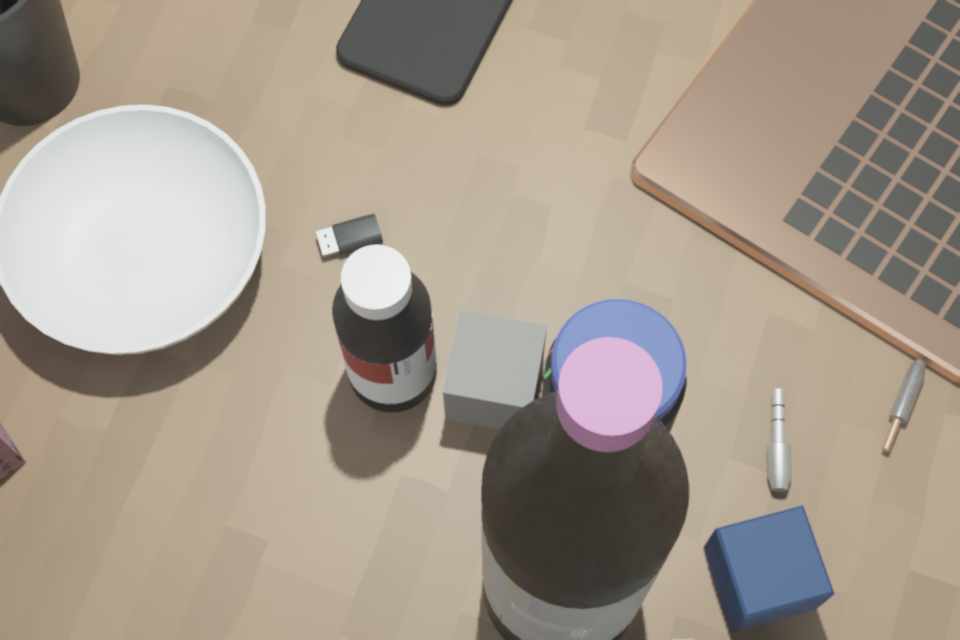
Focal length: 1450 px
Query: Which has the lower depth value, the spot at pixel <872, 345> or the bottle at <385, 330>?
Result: the bottle at <385, 330>
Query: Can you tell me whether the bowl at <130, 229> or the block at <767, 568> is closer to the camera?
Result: the block
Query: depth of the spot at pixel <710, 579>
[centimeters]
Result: 70.1 centimetres
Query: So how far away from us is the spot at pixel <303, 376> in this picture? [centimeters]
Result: 74.0 centimetres
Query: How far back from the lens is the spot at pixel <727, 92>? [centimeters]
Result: 78.5 centimetres
